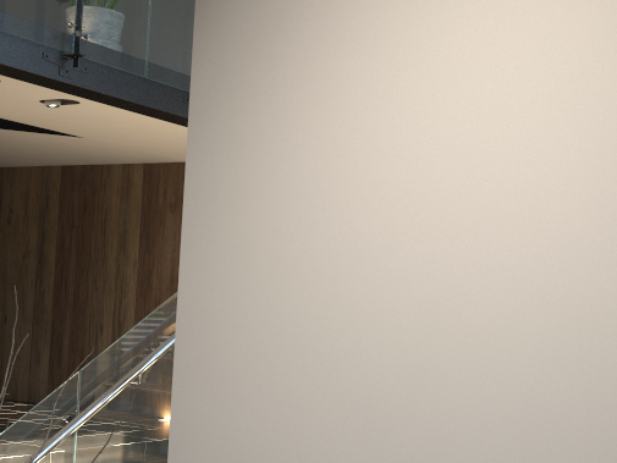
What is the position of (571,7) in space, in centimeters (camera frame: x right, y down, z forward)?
(34, -28, 139)

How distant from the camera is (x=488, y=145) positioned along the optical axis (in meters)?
1.43

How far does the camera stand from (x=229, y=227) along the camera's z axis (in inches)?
64.7

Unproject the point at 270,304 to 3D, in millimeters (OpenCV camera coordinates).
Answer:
(-55, 108, 1590)

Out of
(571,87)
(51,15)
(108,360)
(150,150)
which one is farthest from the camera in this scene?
(150,150)

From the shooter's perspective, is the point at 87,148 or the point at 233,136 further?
the point at 87,148

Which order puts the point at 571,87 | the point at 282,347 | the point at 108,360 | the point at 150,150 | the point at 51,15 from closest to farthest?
the point at 571,87 → the point at 282,347 → the point at 108,360 → the point at 51,15 → the point at 150,150

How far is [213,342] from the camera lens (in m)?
1.64

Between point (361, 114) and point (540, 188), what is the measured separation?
0.96 ft

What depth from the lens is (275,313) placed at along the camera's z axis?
158 centimetres

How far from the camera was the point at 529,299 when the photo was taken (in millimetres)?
1379

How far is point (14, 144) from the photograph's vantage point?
10.9 meters

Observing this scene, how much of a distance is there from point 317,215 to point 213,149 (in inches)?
8.6

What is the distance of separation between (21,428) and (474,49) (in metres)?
4.00

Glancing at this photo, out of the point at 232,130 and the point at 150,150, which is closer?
the point at 232,130

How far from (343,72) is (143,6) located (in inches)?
267

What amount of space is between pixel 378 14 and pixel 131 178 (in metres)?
10.4

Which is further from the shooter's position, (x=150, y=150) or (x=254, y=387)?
(x=150, y=150)

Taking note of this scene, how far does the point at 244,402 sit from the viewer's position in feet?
5.24

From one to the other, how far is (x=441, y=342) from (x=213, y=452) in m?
0.41

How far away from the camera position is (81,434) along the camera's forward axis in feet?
17.4

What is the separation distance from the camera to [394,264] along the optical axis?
1.49 metres

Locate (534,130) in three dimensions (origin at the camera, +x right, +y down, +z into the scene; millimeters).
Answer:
(292, -131, 1399)
